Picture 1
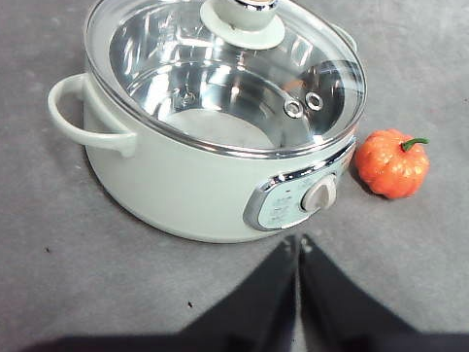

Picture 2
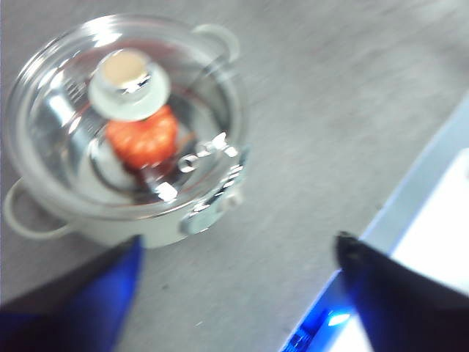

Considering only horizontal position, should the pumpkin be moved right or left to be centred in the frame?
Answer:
right
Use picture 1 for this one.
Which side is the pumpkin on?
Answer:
right
